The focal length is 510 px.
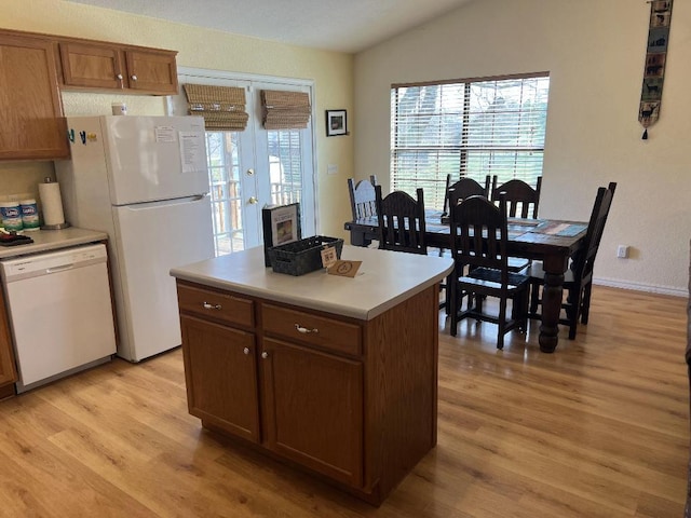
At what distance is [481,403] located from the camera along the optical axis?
279 centimetres

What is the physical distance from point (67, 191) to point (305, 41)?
2.80 metres

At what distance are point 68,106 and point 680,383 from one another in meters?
4.18

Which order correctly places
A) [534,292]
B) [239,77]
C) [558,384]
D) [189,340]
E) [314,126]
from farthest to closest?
[314,126] → [239,77] → [534,292] → [558,384] → [189,340]

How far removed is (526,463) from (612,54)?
3.72m

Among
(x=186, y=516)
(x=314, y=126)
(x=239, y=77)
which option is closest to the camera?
(x=186, y=516)

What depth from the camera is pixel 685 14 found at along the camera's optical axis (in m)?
4.05

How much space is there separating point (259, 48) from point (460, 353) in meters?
3.31

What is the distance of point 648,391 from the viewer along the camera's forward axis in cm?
288

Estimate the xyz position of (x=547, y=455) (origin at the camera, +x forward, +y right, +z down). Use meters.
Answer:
(2.32, 0.92, 0.90)

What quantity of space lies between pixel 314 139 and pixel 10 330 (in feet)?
11.6

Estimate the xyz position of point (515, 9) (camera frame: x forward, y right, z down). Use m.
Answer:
(4.75, 1.58, -2.33)

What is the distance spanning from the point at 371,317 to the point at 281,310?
414 millimetres

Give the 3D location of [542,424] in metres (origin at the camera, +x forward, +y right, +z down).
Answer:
(2.57, 0.99, 0.84)

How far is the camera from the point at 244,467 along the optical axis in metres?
2.29

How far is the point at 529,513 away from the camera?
6.49ft

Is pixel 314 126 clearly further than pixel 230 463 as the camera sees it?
Yes

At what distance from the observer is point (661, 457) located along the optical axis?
2.30m

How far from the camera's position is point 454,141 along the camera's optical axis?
5.50 m

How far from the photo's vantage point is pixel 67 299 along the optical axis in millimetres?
3068

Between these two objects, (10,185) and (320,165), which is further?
(320,165)

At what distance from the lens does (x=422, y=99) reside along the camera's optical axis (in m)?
5.59
